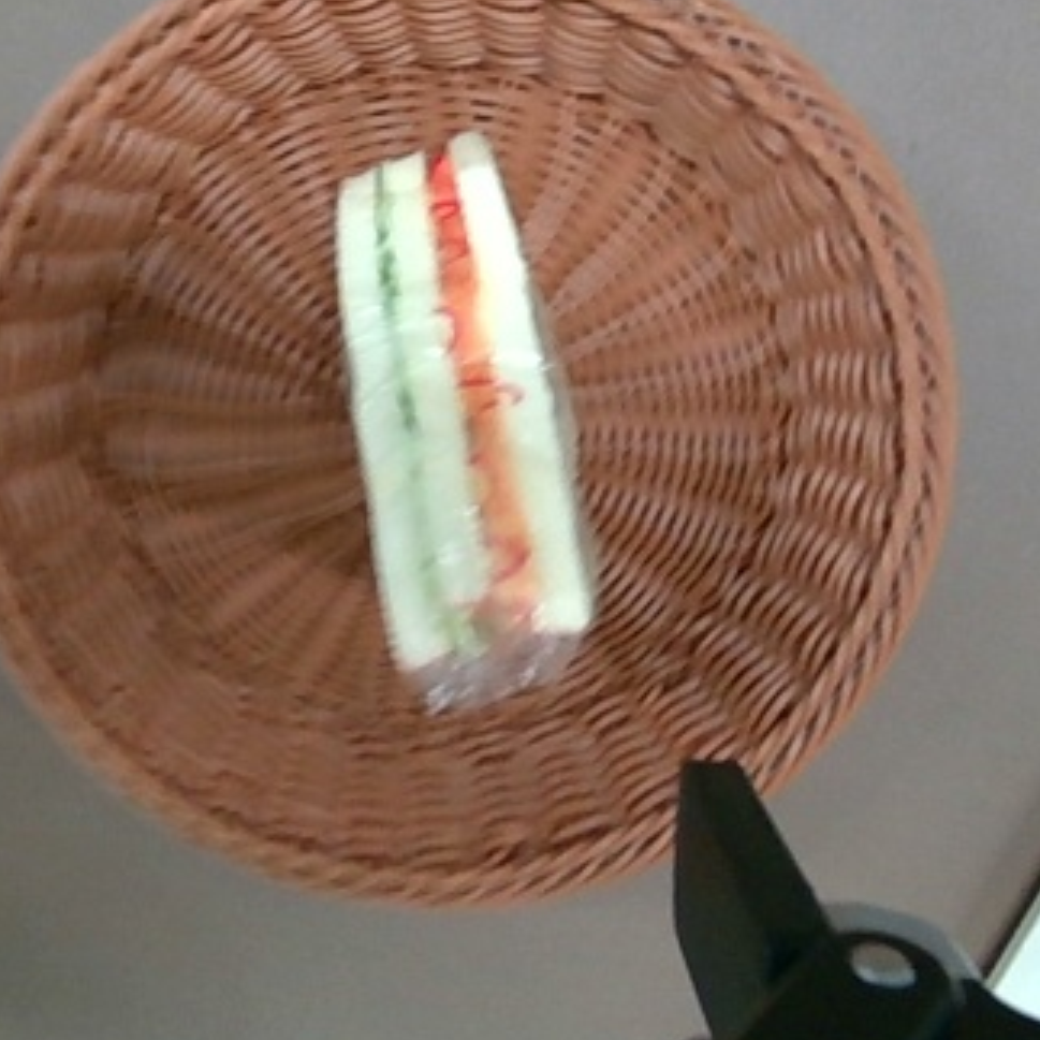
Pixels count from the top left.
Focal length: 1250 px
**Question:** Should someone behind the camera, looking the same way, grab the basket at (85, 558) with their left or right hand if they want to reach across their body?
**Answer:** right

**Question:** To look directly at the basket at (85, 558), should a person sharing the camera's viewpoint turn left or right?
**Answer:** left

